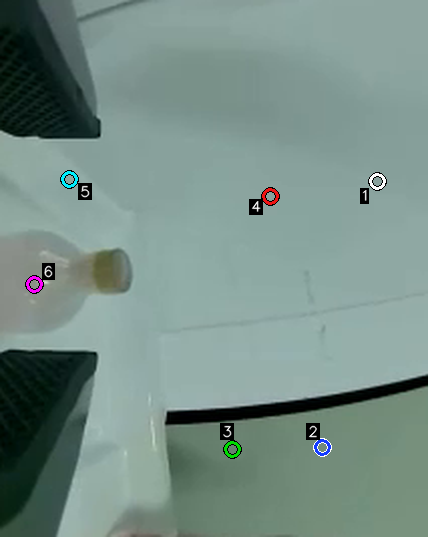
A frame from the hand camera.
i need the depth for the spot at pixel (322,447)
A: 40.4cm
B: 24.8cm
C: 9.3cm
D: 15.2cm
A
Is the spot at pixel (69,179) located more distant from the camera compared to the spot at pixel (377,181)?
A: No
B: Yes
A
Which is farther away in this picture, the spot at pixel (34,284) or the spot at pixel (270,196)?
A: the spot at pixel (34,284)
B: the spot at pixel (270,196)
B
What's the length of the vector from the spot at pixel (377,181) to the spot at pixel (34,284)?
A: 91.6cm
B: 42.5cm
B
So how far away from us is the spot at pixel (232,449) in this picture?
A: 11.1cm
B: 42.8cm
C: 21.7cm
B
